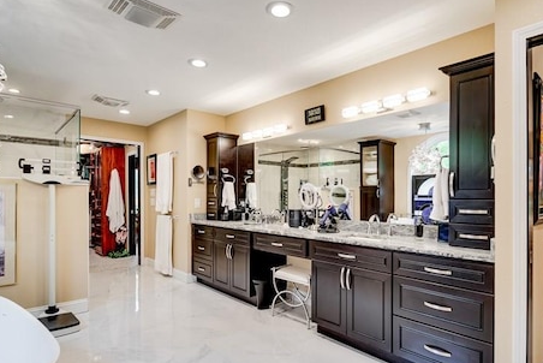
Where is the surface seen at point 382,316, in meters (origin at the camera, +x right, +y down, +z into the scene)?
(0.87, 1.06, 2.45)

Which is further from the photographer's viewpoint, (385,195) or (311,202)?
(311,202)

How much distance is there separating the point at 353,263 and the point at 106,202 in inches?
265

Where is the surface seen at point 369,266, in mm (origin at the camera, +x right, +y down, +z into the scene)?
(796, 690, 2571)

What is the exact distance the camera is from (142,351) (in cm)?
271

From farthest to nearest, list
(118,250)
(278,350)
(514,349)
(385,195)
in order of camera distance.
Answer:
(118,250) → (385,195) → (278,350) → (514,349)

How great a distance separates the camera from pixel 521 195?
177 centimetres

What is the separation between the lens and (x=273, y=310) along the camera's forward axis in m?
3.61

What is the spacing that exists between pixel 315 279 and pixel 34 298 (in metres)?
3.02

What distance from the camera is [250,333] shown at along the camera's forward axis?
3.05 m

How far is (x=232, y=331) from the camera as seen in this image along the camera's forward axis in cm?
311

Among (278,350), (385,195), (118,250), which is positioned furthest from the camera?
(118,250)

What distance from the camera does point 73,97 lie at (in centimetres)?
456

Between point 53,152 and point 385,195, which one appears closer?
point 385,195

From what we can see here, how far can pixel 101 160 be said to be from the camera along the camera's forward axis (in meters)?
8.03

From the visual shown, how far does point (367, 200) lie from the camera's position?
3465mm

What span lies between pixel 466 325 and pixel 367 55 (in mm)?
2440

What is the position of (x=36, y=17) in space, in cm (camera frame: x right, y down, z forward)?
(-176, -122, 259)

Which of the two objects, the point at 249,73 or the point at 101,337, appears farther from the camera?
the point at 249,73

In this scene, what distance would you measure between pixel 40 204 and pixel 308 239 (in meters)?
2.91

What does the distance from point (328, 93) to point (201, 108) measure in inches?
86.3

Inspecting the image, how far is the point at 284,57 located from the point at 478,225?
225 cm

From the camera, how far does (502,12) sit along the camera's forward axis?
1.92 m
